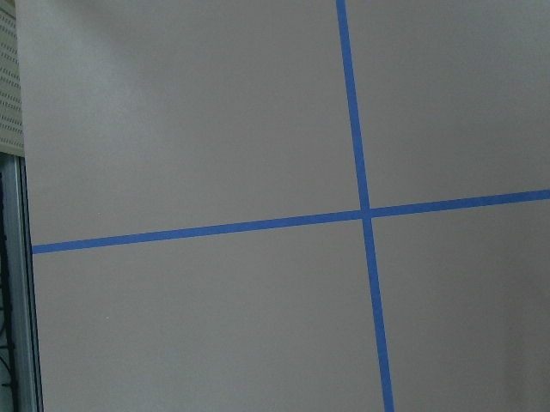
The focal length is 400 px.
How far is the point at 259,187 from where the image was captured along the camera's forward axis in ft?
1.472

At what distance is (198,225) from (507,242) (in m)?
0.333

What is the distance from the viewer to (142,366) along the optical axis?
454 millimetres

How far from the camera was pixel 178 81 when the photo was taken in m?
0.465

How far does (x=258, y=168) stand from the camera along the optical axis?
45.0 cm

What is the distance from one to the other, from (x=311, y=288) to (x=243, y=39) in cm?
29.3

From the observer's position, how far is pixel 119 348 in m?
0.458

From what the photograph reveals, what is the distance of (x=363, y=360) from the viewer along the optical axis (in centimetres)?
42.9

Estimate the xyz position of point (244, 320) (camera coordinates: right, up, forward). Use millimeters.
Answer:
(-34, -125, 444)

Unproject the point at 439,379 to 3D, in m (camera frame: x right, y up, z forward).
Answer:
(0.172, -0.181, 0.419)

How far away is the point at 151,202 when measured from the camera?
46.1 cm

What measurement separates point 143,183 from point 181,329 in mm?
173

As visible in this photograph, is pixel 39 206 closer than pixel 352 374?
No

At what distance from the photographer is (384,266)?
43.0cm

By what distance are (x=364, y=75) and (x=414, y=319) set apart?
271mm

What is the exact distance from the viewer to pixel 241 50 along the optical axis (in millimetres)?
458

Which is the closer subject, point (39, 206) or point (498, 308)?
point (498, 308)

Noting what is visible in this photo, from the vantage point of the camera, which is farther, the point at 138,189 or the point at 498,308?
the point at 138,189

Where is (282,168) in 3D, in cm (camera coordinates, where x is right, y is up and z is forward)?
(0.8, 4.4, 44.7)

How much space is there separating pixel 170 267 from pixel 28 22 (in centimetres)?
35.0

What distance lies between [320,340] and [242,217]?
0.159 m
